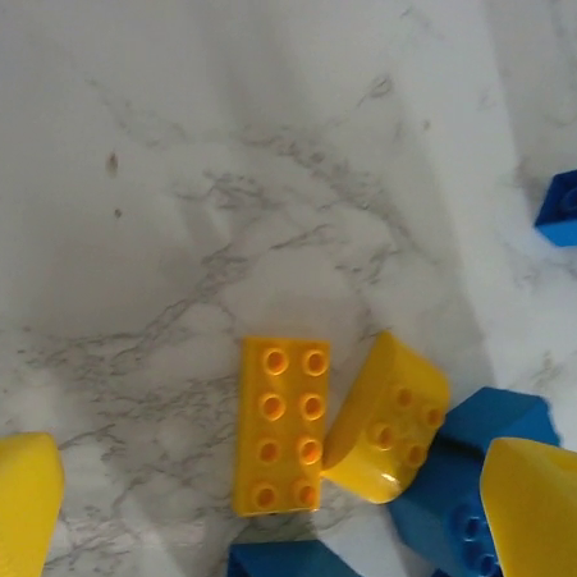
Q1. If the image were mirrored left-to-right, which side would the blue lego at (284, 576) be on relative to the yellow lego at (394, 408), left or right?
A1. right

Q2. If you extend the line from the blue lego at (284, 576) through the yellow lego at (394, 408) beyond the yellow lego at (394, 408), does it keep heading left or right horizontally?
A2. right

